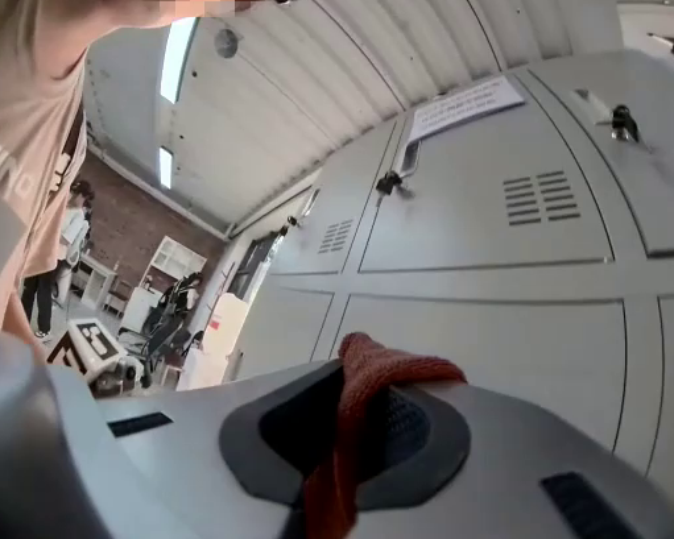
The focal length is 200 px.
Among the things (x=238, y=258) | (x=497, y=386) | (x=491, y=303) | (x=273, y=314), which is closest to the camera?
(x=497, y=386)

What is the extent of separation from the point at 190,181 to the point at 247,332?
4136mm

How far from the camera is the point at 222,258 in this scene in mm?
4129

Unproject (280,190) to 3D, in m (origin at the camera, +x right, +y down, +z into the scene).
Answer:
(-0.815, -1.114, 2.668)

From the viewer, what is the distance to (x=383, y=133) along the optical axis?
43.5 cm

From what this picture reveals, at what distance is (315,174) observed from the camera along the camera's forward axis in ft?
6.37

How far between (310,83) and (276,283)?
68.28 inches

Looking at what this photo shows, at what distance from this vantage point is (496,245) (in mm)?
147

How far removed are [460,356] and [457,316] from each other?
3.3 cm

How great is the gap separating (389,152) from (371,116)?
1455 mm

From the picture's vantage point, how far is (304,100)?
140.5cm

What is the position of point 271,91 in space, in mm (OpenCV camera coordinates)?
(-620, -1577, 1375)

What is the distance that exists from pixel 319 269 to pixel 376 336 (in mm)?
167

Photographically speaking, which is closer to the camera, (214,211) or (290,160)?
(290,160)

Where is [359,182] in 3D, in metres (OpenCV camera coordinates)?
(0.045, -0.180, 0.388)

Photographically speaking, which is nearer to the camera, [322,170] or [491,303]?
[491,303]

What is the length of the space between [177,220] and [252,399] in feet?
16.80

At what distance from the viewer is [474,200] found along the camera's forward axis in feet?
0.60

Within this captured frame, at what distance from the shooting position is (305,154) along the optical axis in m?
2.00

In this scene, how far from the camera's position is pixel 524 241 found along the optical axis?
129 millimetres

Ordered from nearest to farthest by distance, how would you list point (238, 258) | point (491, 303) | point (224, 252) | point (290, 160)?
point (491, 303) < point (290, 160) < point (238, 258) < point (224, 252)

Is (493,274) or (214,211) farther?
(214,211)

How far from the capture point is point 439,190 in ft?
0.74
